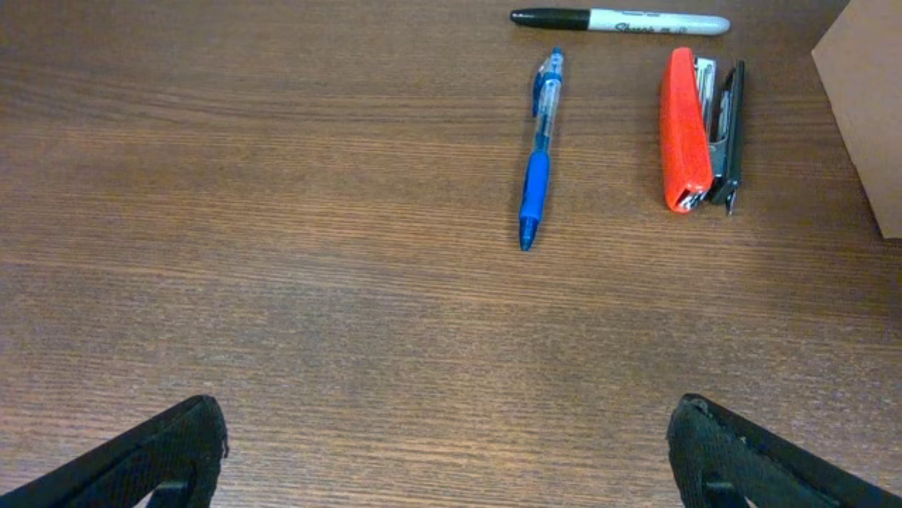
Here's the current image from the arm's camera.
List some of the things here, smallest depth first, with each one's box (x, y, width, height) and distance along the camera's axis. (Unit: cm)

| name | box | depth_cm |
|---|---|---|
| red stapler | [660, 48, 84, 166] | 22.8 |
| blue pen | [519, 48, 45, 203] | 26.8 |
| black marker | [510, 8, 220, 27] | 29.4 |

